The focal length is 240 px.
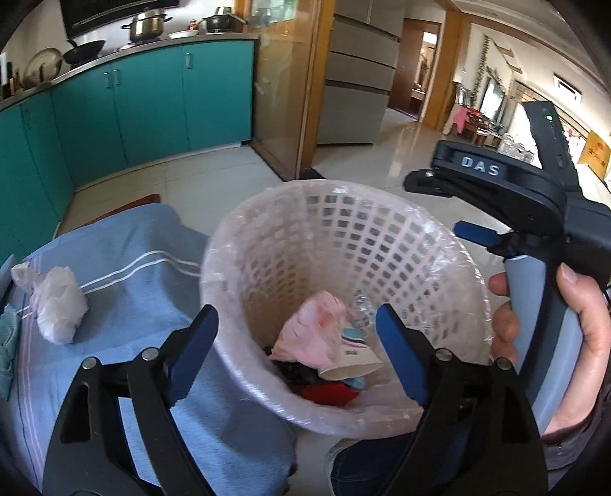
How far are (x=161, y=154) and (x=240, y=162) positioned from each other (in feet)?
1.733

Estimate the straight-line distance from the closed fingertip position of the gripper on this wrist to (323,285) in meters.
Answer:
0.240

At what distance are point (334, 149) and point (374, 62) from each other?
76.8 centimetres

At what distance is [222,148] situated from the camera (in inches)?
56.79

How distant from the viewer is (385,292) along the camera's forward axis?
0.339 metres

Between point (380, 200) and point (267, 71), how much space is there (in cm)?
118.7

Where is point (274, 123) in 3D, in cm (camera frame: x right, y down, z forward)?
(-11.3, -65.6, 113.9)

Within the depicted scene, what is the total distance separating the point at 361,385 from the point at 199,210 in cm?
95.8

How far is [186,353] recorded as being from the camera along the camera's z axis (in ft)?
0.242

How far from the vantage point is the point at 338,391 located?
0.800 ft

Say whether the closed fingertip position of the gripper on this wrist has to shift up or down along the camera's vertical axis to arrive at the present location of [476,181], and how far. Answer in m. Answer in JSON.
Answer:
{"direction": "up", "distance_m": 0.069}

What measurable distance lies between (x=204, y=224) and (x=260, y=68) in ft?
3.225

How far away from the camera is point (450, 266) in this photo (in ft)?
0.774

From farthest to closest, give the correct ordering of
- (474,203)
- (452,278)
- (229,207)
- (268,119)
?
(268,119) → (229,207) → (452,278) → (474,203)

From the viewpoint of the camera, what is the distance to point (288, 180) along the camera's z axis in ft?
3.818

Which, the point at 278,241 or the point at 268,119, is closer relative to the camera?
the point at 278,241

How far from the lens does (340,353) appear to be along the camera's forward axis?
9.55 inches

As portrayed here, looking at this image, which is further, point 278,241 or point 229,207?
point 229,207

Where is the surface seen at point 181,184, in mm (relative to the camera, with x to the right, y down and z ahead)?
(-608, -327, 1120)

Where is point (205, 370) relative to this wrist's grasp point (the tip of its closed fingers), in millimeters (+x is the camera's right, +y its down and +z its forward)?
(-70, 63, 26)

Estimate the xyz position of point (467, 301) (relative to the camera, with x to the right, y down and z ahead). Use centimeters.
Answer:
(18.7, 6.0, 19.8)

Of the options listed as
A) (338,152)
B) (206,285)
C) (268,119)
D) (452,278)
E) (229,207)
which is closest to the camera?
(206,285)

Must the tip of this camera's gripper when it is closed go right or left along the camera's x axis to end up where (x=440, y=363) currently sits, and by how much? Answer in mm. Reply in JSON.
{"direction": "right", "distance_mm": 51}

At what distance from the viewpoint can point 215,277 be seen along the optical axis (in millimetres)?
168

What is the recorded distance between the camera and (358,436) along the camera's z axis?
9.7 cm

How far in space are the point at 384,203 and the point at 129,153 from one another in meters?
1.485

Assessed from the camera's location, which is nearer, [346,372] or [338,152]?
[346,372]
